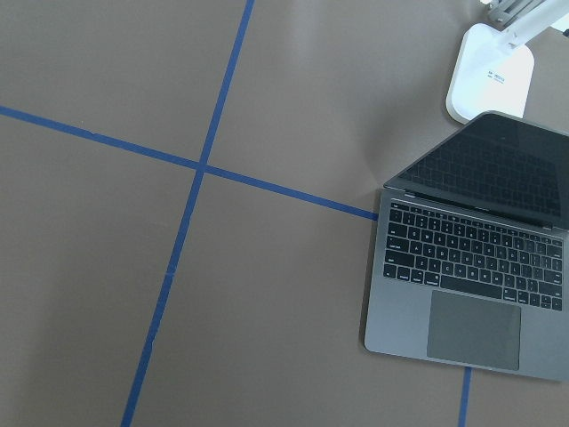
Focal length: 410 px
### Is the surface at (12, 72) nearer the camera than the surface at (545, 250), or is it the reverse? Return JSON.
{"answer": "surface at (12, 72)"}

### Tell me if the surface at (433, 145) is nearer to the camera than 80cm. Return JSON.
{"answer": true}

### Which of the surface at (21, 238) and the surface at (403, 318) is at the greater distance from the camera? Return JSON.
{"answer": "surface at (403, 318)"}

